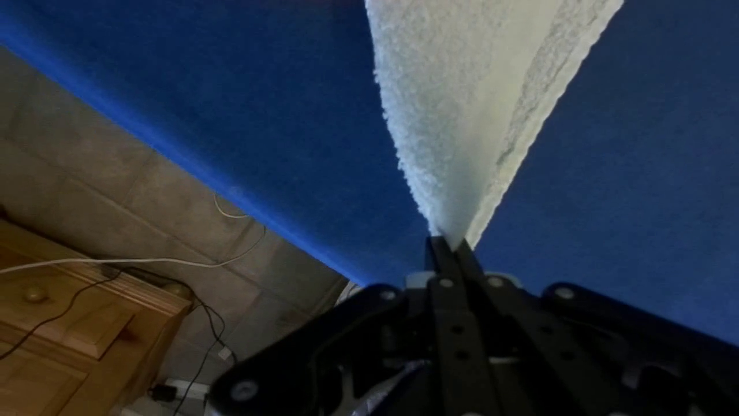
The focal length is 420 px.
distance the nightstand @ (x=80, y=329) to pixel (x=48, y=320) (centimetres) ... 6.7
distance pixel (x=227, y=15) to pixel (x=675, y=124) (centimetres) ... 21.6
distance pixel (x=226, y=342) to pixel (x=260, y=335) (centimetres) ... 11.2
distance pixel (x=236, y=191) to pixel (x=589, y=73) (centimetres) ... 17.8
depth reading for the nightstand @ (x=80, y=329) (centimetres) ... 100.3
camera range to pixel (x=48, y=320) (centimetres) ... 97.3
